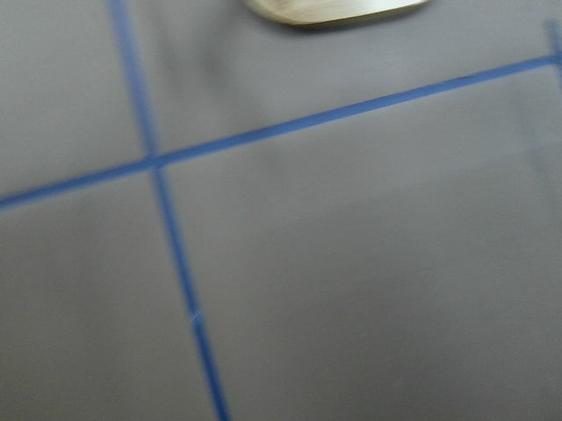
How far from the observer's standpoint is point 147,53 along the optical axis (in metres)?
0.364

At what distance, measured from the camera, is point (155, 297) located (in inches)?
13.38

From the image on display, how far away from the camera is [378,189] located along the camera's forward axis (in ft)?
1.238

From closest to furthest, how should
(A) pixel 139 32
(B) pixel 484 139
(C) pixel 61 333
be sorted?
(C) pixel 61 333 → (A) pixel 139 32 → (B) pixel 484 139

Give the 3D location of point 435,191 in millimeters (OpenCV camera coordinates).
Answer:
(144, -20, 384)

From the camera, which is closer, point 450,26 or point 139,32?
point 139,32

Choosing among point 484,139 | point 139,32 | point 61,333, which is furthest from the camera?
point 484,139

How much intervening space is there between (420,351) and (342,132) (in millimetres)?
209

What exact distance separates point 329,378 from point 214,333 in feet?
0.346

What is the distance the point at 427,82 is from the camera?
397 millimetres

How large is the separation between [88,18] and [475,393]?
18.92 inches

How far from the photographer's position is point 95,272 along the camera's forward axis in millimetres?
337

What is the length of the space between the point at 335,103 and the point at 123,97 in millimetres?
191

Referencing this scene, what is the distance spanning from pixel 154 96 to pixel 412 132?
24.0cm

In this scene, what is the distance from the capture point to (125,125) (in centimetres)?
35.5

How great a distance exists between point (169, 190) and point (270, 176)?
0.089m

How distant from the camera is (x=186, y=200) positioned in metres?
0.354

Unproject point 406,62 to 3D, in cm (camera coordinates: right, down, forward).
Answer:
(12.1, -14.6, 39.7)

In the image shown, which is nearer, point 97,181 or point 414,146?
point 97,181

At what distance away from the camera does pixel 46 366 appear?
32.3 centimetres

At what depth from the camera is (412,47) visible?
40.0 centimetres

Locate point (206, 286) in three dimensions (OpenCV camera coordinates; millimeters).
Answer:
(-63, 62, 346)

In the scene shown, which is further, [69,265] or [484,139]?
[484,139]
